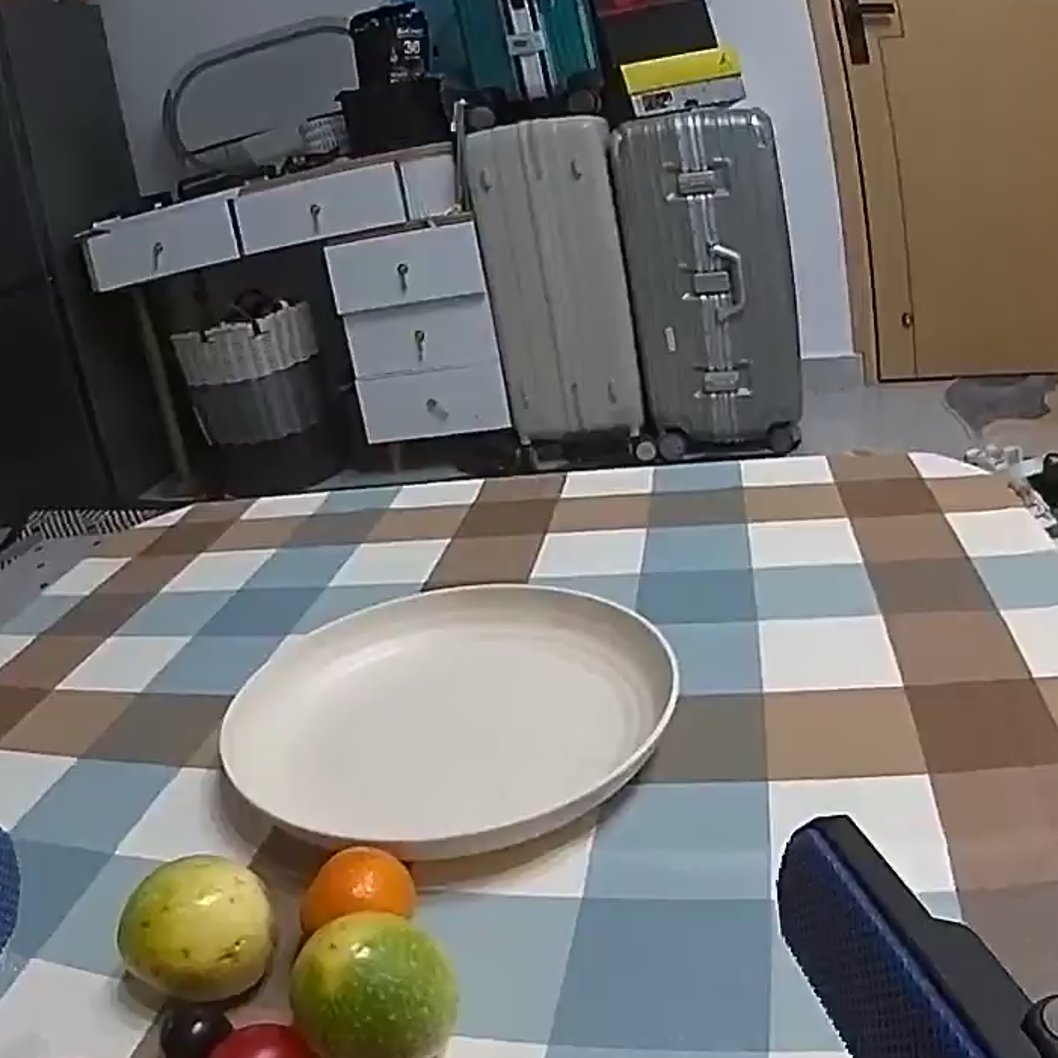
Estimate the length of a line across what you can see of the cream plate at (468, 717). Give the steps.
True size ≈ 19.5 cm
Edges: (220, 758), (676, 686)
Apparent size = √((676 − 220)² + (758 − 686)²) = 462 px
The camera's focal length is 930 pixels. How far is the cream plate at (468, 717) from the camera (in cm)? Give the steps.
Depth = focal length × true size ÷ apparent size = 930 × 19.5 ÷ 462 = 39.3 cm
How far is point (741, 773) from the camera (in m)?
0.34
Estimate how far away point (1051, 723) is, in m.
0.31
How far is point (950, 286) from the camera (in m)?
2.02
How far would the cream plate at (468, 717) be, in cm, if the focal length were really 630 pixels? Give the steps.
Depth = focal length × true size ÷ apparent size = 630 × 19.5 ÷ 462 = 26.6 cm
